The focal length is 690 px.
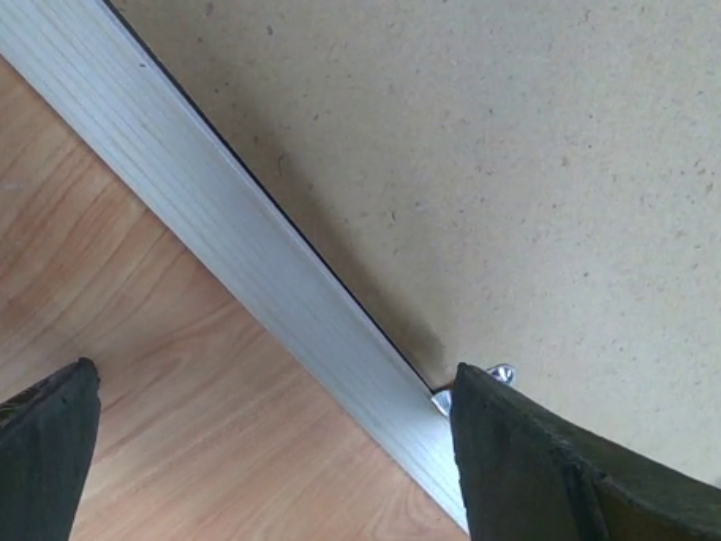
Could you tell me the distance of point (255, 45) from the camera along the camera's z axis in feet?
0.40

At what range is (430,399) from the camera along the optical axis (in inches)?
6.73

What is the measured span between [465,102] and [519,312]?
54 millimetres

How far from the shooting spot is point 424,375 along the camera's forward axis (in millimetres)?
169

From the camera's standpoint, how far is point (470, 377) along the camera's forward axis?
0.14m

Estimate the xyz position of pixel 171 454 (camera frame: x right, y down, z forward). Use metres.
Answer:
(-0.047, 0.045, 0.163)

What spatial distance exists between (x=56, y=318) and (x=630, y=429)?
153mm

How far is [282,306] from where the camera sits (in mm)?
148

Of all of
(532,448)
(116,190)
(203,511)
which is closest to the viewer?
(532,448)

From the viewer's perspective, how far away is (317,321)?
0.15m

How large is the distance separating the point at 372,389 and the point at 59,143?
8.9 cm

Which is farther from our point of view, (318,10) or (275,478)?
(275,478)

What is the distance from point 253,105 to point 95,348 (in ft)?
0.21

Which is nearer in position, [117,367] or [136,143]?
[136,143]

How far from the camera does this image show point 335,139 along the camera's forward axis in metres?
0.14

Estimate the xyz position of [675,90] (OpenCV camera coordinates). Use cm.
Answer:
(6.4, -3.7, 15.0)

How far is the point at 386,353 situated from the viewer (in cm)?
16.1

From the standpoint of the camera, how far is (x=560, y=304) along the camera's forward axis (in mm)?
169

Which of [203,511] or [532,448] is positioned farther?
[203,511]

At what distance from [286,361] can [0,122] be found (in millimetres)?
80

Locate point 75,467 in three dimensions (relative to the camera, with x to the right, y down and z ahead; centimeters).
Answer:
(-5.5, 3.8, 12.4)

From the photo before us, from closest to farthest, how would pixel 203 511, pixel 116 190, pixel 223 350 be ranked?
pixel 116 190 < pixel 223 350 < pixel 203 511

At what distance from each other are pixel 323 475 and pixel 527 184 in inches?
3.57
